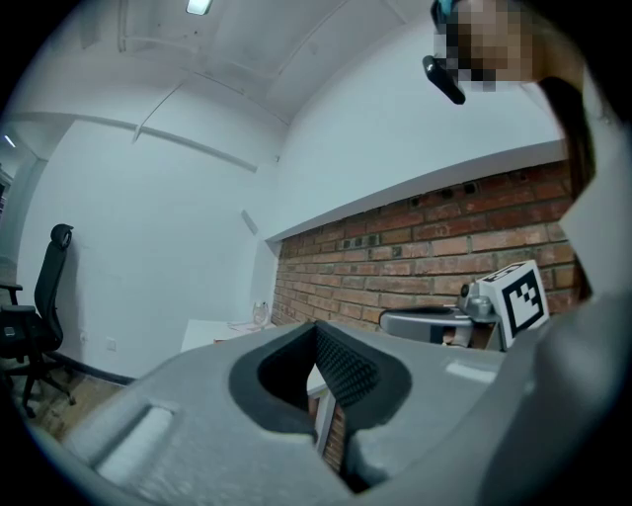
Please report the distance between the lens and the point at <364, 170>.
=> The depth is 50.0cm.
What's the z-distance of the table seen at <212, 331> from the camera?
=> Its depth is about 71.0cm.
How far is the point at <391, 231> from where the picture was taken?
=> Depth: 53.2cm.
Which is closer: the point at <434, 212>, the point at <355, 269>?
=> The point at <434, 212> sits closer.
How far is the point at <290, 219> from me, looking through this camera?
=> Looks like 88.0cm.
